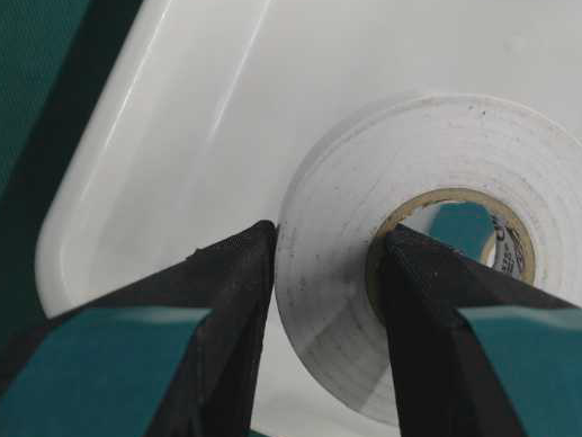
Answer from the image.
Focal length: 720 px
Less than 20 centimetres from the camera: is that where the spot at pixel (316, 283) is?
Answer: Yep.
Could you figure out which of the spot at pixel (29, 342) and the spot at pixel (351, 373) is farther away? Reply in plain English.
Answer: Checking the spot at pixel (29, 342) against the spot at pixel (351, 373), the farther from the camera turns out to be the spot at pixel (351, 373).
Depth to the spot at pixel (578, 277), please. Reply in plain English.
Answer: The spot at pixel (578, 277) lies at roughly 13 centimetres from the camera.
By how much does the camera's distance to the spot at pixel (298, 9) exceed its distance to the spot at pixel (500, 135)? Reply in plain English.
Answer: The camera's distance to the spot at pixel (298, 9) is greater than its distance to the spot at pixel (500, 135) by 13 centimetres.
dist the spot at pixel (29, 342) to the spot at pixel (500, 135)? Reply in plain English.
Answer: The 3D distance between the spot at pixel (29, 342) and the spot at pixel (500, 135) comes to 8 centimetres.
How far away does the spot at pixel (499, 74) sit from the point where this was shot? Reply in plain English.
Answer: Along the camera's viewing axis, the spot at pixel (499, 74) is 25 centimetres out.
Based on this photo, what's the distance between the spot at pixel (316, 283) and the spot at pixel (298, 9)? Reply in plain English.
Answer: The vector from the spot at pixel (316, 283) to the spot at pixel (298, 9) has a length of 15 centimetres.
